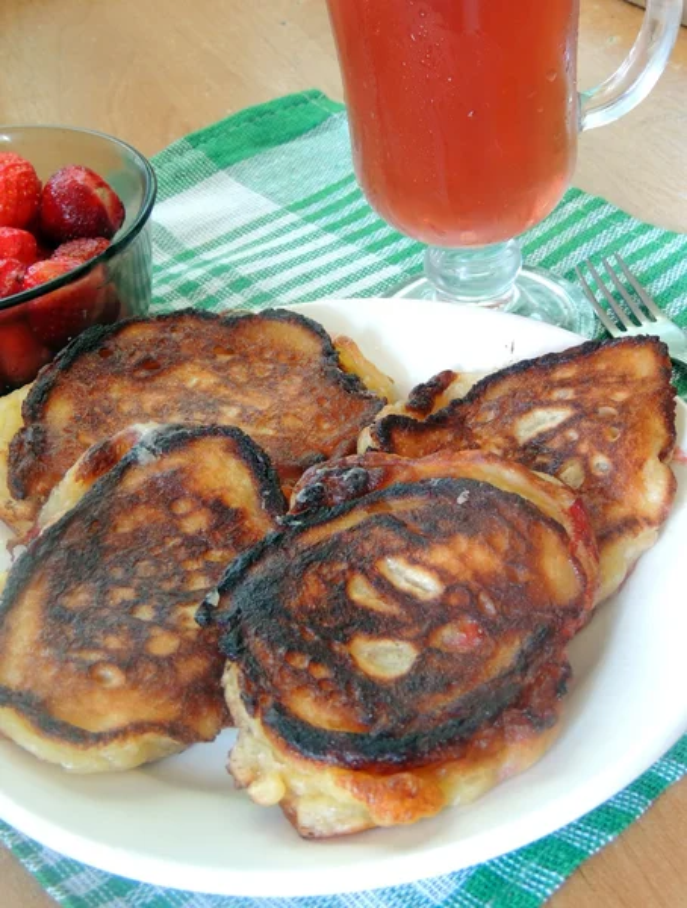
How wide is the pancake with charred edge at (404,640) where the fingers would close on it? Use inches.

The pancake with charred edge at (404,640): about 3.4 in.

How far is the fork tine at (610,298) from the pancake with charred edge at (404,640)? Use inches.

Looks like 7.5 in.

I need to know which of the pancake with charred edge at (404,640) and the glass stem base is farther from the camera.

The glass stem base is the farther one.

